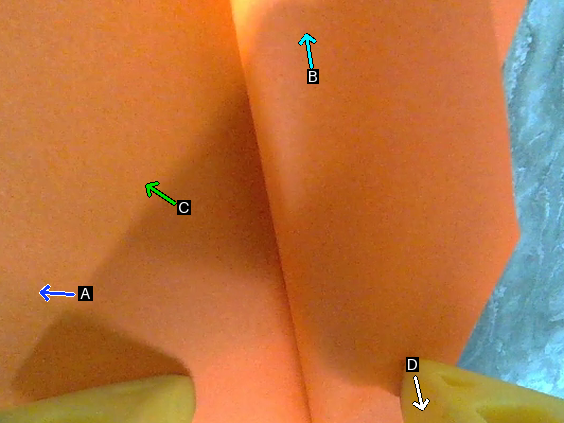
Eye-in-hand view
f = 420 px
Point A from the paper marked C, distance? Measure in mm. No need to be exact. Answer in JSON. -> {"result_mm": 24}
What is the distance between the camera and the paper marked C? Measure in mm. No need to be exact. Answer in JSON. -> {"result_mm": 66}
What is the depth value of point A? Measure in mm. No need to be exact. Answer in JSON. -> {"result_mm": 64}
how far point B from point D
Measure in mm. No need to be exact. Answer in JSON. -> {"result_mm": 70}
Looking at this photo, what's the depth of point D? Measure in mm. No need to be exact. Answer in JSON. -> {"result_mm": 79}
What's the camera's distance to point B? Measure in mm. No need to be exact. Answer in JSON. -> {"result_mm": 63}
